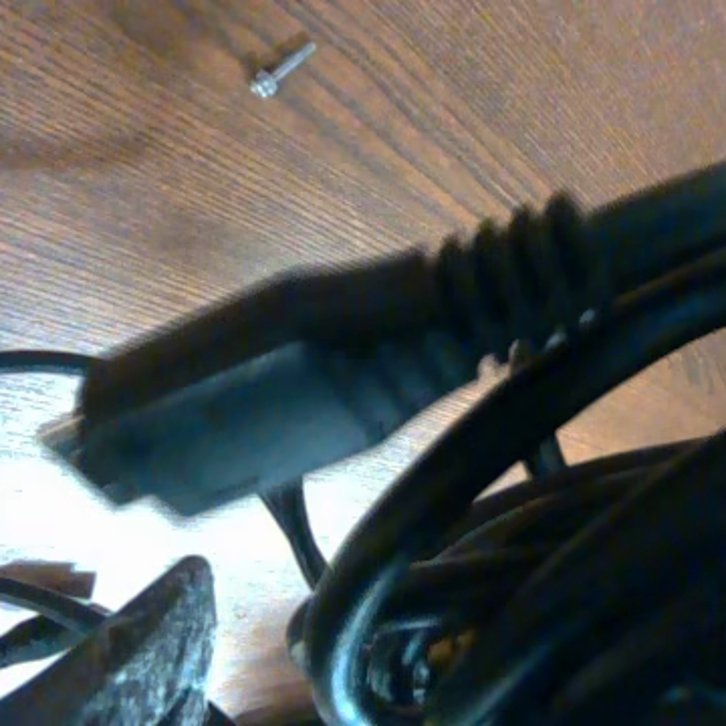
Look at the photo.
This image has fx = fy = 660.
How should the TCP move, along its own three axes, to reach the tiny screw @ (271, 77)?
Left by 1.2 inches; up by 2.5 inches; forward by 5.4 inches.
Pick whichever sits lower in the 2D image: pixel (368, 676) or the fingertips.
Pixel (368, 676).
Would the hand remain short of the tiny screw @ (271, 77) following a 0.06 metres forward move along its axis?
Yes.
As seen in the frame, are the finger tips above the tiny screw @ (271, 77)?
No.
